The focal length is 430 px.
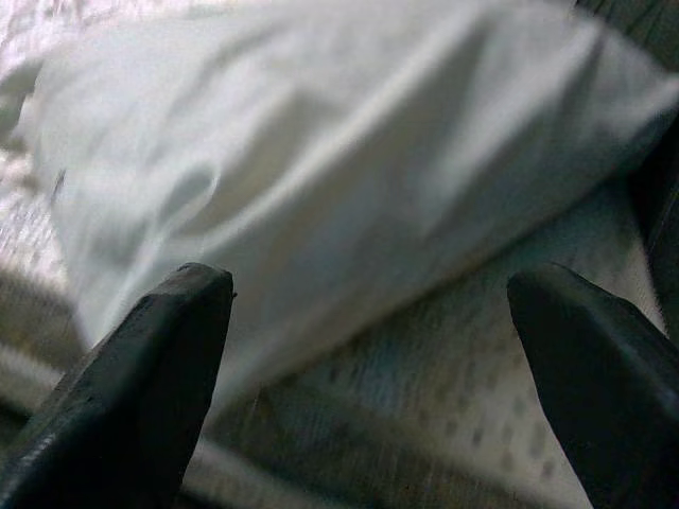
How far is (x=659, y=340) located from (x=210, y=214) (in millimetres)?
131

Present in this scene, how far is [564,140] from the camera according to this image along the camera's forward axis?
0.270 meters

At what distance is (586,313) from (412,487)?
8.39 inches

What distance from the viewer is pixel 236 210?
6.16 inches

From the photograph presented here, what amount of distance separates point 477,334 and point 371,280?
0.136m

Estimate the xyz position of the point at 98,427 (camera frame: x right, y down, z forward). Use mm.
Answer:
(-31, 23, 55)

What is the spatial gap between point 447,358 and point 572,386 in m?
0.211

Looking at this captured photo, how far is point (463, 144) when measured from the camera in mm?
220

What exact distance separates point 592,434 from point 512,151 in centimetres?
18.8

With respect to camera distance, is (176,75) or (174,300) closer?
(174,300)

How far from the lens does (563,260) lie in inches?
14.05

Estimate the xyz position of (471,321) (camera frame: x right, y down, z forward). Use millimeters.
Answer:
(92, 49, 301)

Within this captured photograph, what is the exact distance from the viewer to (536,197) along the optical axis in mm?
268

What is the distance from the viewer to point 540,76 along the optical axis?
271 mm

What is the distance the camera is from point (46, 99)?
1.003 feet

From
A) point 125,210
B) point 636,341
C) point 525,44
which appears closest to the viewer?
point 636,341

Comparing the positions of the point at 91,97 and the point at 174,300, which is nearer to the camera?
the point at 174,300

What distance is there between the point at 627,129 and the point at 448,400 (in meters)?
0.253

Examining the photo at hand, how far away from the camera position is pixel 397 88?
221mm

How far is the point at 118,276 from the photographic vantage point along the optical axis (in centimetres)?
16.9

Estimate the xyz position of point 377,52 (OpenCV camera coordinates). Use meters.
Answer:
(0.022, -0.114, 0.247)

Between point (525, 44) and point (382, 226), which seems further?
point (525, 44)

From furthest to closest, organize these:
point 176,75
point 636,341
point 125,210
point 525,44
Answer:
point 525,44 → point 176,75 → point 125,210 → point 636,341
